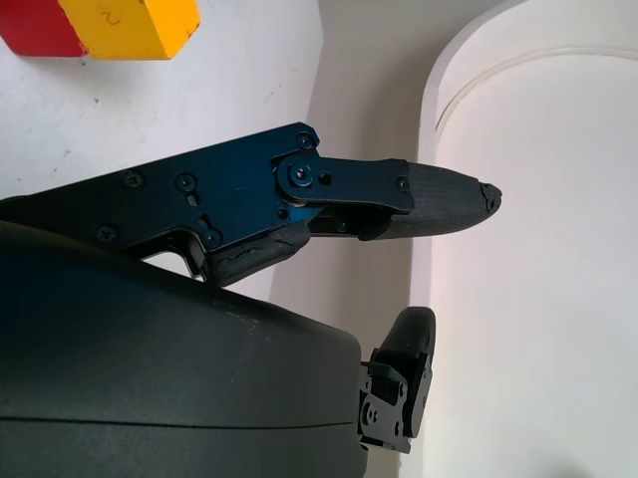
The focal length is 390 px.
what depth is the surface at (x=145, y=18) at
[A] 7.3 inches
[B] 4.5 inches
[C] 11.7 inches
A

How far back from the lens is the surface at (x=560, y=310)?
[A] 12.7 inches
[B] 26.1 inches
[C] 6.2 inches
B

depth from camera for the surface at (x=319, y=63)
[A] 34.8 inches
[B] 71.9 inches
A

